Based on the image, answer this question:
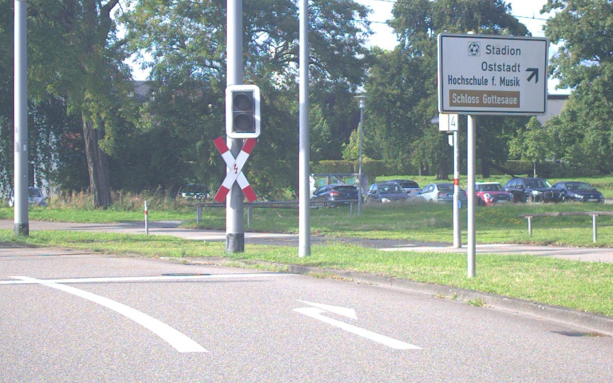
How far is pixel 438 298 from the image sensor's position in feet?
57.2

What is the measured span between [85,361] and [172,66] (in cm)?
4169

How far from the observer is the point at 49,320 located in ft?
46.8

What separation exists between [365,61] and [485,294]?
37.6 metres

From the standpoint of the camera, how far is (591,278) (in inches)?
785

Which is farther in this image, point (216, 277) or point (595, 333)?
point (216, 277)

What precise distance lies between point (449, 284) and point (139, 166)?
39.4 metres

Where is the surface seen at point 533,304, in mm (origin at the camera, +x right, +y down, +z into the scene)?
(2579, 1268, 15603)

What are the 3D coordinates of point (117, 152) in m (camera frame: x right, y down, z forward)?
(-6.60, -1.35, 47.99)

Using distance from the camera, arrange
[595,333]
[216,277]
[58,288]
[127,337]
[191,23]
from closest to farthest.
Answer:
[127,337] < [595,333] < [58,288] < [216,277] < [191,23]

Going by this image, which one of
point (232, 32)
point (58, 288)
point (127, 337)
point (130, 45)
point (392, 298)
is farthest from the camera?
point (232, 32)

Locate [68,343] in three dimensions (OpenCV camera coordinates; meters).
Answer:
(-2.14, 1.36, 12.33)

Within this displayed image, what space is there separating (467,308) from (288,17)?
36712mm

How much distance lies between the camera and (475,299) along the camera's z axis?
55.5 feet

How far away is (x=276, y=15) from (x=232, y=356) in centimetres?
4111

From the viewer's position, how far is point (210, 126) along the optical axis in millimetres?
53888

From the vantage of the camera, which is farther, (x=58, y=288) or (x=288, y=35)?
(x=288, y=35)

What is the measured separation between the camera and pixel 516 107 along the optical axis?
1933 cm

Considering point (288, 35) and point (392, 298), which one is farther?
point (288, 35)

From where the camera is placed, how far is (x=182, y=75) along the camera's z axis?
172 ft

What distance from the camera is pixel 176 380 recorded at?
10096mm

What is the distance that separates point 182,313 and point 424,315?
2667 millimetres

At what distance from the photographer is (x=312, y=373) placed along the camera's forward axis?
10472 millimetres
